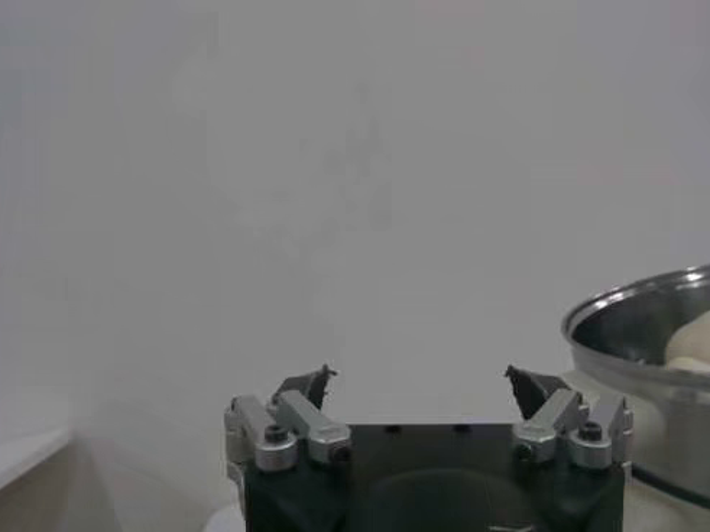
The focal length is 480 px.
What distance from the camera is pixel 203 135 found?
64.5cm

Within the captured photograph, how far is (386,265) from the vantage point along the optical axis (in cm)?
65.7

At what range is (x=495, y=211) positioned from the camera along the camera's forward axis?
0.645 meters

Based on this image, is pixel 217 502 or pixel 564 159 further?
pixel 217 502

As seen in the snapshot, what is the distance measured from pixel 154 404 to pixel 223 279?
203 millimetres

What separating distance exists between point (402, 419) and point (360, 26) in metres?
0.543

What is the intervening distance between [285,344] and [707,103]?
67.2 cm

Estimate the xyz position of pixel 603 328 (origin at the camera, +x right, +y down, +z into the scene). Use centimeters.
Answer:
(20.3, 5.1, 37.1)

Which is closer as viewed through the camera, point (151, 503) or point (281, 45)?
point (281, 45)

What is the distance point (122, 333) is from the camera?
0.675 metres

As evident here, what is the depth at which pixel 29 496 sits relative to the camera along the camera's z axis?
705 mm

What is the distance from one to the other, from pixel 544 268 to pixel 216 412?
0.506m

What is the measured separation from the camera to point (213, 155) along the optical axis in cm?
64.7

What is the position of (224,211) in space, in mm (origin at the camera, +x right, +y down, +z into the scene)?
(-173, -73, 655)

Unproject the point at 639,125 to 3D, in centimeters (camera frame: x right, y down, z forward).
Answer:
(39.3, -19.4, 62.3)

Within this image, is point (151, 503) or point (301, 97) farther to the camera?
point (151, 503)

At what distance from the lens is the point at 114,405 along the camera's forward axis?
2.253ft

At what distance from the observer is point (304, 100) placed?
637 mm

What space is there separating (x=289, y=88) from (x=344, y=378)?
0.400 metres

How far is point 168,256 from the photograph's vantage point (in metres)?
0.663

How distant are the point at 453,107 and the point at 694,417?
0.500 m
